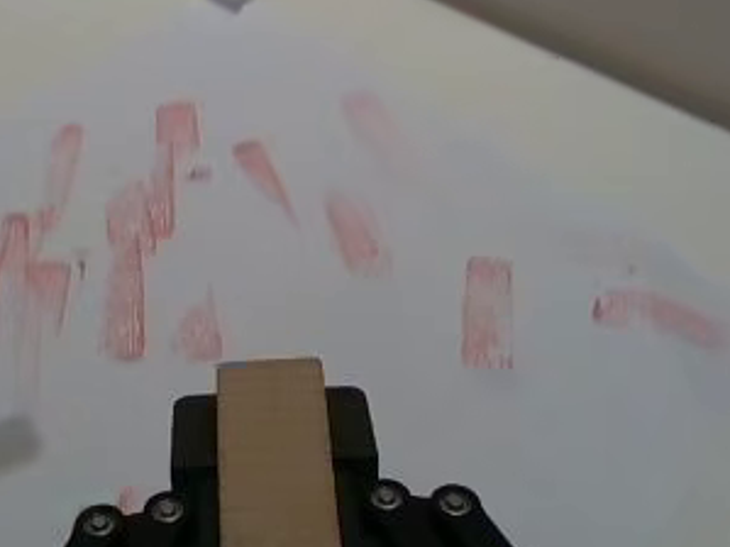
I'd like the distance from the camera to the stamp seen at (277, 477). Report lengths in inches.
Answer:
About 6.0 in from the camera.
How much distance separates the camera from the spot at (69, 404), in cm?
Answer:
Maybe 22.0 cm.
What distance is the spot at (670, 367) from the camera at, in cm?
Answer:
The spot at (670, 367) sits about 25.4 cm away.
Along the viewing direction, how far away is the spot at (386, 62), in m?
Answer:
About 0.312 m.
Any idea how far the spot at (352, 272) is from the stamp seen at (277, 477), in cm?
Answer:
I get 10.8 cm.
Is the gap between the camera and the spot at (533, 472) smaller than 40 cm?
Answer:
yes
